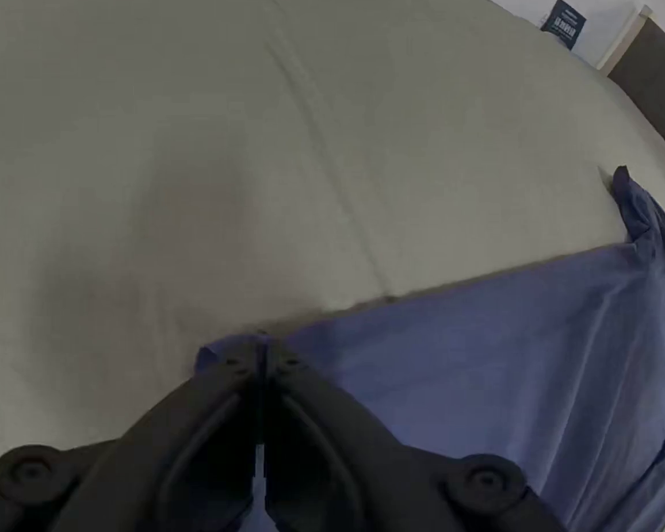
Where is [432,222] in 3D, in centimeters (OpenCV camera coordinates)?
(6.7, -2.6, 21.1)

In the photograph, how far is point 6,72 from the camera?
0.122m

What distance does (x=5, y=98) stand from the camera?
11.7cm

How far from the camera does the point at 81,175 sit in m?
0.129

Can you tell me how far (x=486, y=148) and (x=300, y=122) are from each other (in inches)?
6.59

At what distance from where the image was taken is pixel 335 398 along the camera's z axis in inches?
3.34

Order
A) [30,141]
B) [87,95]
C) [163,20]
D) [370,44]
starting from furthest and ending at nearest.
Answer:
[370,44] > [163,20] > [87,95] > [30,141]

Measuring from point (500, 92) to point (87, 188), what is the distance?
1.297 feet

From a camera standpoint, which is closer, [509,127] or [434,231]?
[434,231]

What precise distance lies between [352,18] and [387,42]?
52mm

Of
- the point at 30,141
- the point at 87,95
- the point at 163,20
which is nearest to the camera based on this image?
the point at 30,141

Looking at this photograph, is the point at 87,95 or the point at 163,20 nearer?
the point at 87,95

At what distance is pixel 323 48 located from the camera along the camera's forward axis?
9.08 inches

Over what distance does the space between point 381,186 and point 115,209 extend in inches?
6.09

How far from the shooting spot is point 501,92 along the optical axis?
30.8 centimetres

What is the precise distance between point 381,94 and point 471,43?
25.9cm

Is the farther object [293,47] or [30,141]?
[293,47]

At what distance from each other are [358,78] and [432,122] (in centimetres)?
6.8

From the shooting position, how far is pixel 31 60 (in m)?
0.133

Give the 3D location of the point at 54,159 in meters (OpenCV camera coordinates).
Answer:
(-0.148, -0.053, 0.123)

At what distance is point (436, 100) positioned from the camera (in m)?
0.248

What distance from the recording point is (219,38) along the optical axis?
19.9cm

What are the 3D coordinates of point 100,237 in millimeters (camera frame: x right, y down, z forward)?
(-113, -10, 132)
